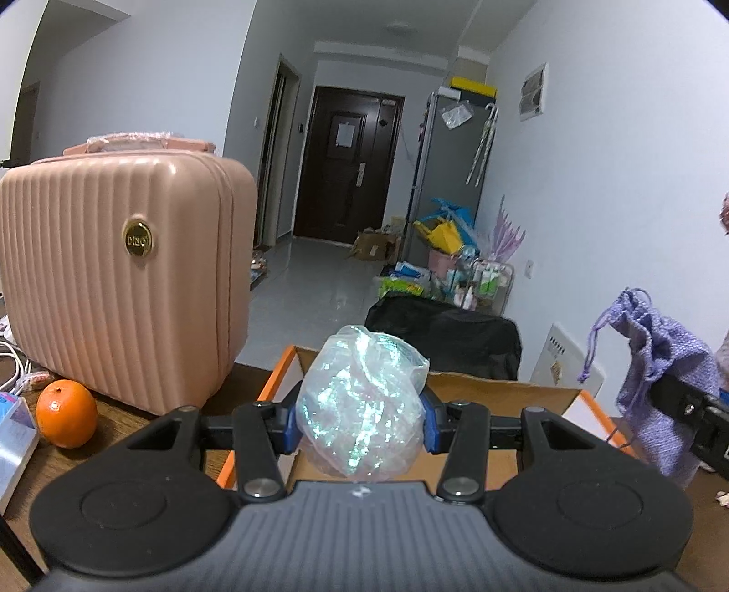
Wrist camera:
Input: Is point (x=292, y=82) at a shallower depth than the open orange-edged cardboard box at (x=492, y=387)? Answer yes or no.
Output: No.
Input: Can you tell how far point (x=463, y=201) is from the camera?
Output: 264.9 cm.
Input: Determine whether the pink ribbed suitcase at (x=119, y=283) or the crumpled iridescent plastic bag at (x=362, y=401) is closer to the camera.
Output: The crumpled iridescent plastic bag.
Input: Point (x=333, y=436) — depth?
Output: 10.8 cm.
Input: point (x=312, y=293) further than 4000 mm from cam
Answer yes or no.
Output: No.
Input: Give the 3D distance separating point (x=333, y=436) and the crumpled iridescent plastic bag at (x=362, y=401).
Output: 1.6 cm.
